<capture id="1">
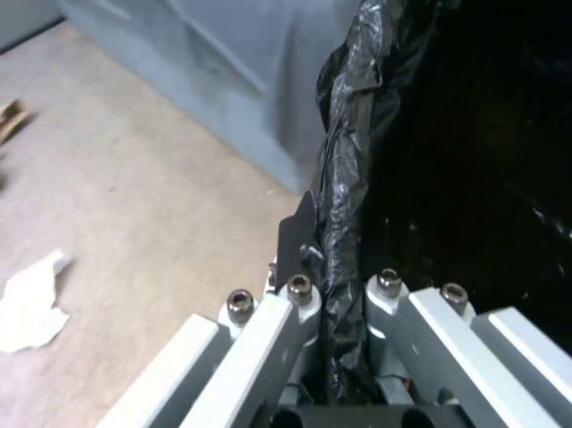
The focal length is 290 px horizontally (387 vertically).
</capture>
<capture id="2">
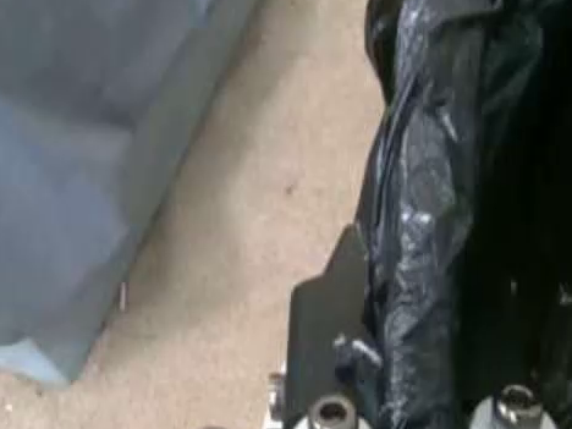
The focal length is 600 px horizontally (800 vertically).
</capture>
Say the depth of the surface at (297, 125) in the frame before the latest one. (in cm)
41.7
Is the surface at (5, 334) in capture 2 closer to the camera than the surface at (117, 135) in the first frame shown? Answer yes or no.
yes
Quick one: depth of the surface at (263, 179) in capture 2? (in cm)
59.8
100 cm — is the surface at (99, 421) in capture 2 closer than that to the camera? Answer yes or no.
yes
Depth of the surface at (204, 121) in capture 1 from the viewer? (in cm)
56.1
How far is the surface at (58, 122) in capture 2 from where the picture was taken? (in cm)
40.6
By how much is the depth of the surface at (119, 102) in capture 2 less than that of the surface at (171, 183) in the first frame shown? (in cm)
17.2
